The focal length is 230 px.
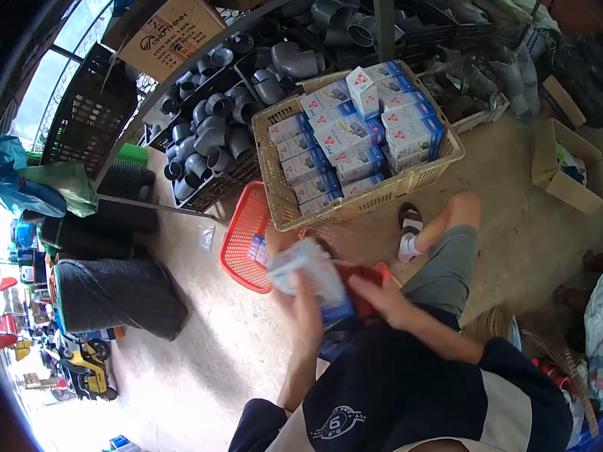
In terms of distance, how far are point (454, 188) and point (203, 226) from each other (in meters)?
1.418

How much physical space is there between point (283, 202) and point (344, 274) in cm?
34.5

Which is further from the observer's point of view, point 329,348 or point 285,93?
point 285,93

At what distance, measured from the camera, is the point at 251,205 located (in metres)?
1.059

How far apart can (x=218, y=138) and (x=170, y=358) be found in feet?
5.388

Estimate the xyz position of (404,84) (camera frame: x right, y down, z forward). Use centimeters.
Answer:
(25.3, -36.6, 46.8)

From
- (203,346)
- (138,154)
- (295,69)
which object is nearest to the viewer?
(295,69)

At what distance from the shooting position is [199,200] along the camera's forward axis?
112.0 cm

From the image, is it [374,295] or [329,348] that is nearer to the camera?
[374,295]

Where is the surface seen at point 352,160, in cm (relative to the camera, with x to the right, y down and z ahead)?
(13.4, -17.6, 58.7)

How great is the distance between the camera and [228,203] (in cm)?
133.2

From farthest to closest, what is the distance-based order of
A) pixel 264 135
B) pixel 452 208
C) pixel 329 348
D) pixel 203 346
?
pixel 203 346, pixel 264 135, pixel 452 208, pixel 329 348

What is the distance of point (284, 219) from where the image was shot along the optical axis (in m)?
0.599

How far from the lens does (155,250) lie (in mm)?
1441

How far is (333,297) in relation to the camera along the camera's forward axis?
0.966 ft

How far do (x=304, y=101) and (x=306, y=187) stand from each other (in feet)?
0.850

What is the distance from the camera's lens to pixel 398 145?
0.464 meters

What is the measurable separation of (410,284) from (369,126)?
42.3 cm

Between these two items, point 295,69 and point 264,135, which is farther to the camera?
point 295,69

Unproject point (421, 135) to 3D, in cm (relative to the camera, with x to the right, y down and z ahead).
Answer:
(26.6, -20.8, 44.5)

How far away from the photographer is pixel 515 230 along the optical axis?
0.744 m

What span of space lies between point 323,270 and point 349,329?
262mm

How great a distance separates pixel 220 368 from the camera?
1.254m
